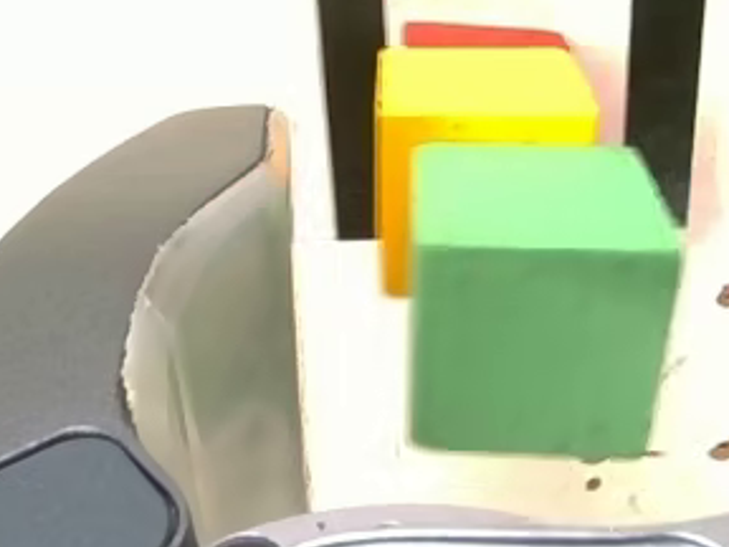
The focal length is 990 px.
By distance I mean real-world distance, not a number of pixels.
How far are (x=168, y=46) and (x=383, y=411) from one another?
13.3 cm

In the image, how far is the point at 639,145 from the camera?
0.269m

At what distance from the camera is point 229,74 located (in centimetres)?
26.3

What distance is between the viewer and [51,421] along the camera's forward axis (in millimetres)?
72

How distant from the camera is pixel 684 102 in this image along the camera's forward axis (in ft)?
0.862

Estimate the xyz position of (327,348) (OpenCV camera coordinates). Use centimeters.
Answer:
(-1.2, 2.3, 30.6)

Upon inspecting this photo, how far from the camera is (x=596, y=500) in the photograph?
0.332 m

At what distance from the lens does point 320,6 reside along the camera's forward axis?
0.252 m

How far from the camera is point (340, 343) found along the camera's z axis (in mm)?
305

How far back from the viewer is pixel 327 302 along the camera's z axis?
298mm

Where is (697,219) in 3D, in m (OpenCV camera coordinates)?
(0.091, -0.015, 0.279)

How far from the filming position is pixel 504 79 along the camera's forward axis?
0.653 ft

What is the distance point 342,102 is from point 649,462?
6.01 inches

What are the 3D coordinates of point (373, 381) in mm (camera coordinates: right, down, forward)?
(2, 33, 311)
